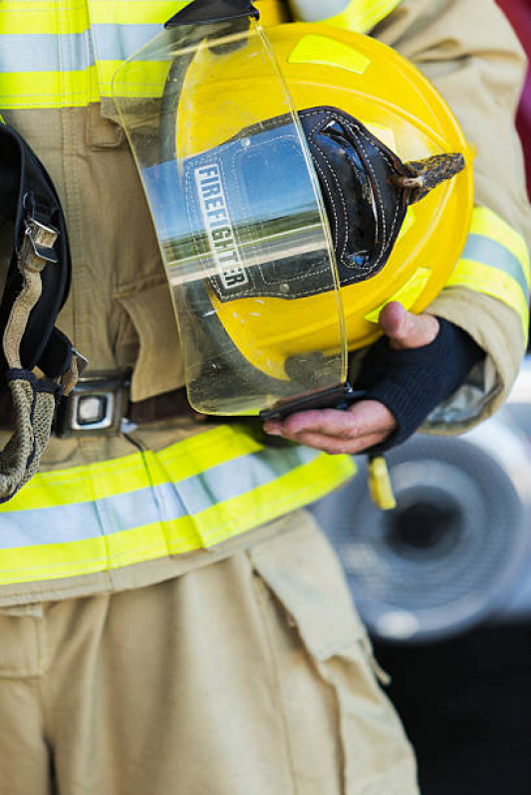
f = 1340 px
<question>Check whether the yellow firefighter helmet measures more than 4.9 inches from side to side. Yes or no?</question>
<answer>Yes.</answer>
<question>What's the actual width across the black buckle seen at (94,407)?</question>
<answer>2.1 inches.</answer>
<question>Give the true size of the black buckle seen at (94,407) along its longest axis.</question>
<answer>2.9 inches.</answer>
